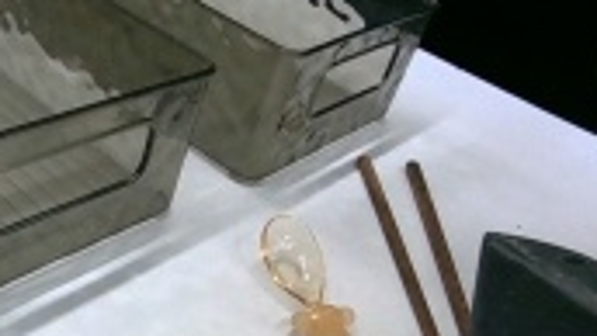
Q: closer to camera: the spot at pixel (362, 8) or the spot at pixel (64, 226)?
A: The spot at pixel (64, 226).
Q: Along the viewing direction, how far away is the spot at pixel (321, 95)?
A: About 0.416m.
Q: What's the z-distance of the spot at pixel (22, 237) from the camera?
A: About 0.268m.
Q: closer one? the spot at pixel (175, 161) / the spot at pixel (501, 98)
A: The spot at pixel (175, 161).
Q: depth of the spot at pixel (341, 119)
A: About 0.440m.
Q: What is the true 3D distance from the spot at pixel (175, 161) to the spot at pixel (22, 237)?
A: About 0.082m.
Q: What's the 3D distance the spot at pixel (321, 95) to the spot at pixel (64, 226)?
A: About 0.176m.
